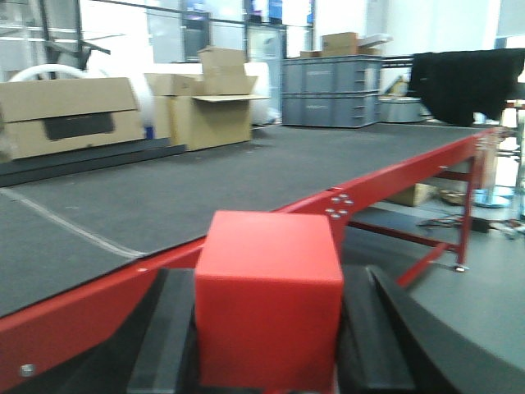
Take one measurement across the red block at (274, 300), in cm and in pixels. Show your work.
True size ≈ 3.4 cm
Endpoints: (196, 297), (340, 304)
Apparent size = √((340 − 196)² + (304 − 297)²) = 144 px
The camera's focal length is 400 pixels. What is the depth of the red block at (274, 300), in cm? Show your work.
Distance = focal length × true size ÷ apparent size = 400 × 3.4 ÷ 144 = 9.4 cm
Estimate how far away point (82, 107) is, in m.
1.465
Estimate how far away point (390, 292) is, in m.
0.096
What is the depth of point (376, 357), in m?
0.087
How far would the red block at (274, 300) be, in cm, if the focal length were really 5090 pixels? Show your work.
Distance = focal length × true size ÷ apparent size = 5090 × 3.4 ÷ 144 = 120.2 cm
